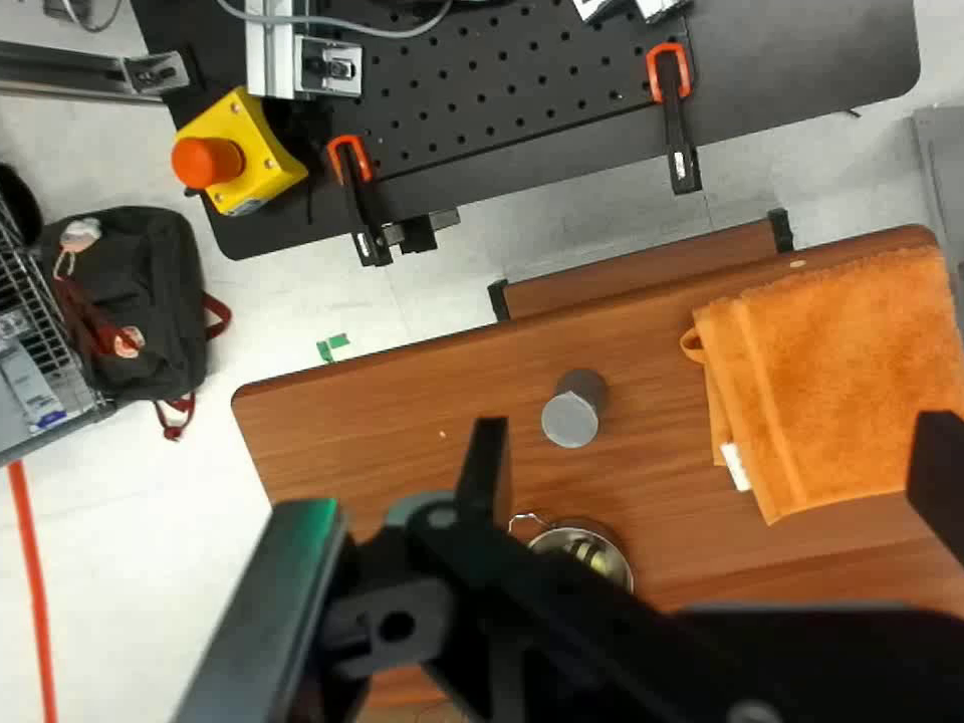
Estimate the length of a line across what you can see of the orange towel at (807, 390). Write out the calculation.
Physical span ≈ 18.5 cm
Edge pixels: (711, 415), (962, 350)
Apparent span = √((962 − 711)² + (415 − 350)²) = 259 px
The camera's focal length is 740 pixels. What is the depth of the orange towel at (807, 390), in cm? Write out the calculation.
Depth = focal length × physical span ÷ apparent span = 740 × 18.5 ÷ 259 = 52.9 cm
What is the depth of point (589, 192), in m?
1.273
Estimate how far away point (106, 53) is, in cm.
128.0
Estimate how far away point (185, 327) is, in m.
1.396
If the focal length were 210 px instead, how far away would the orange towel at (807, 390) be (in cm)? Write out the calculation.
Depth = focal length × physical span ÷ apparent span = 210 × 18.5 ÷ 259 = 15.0 cm
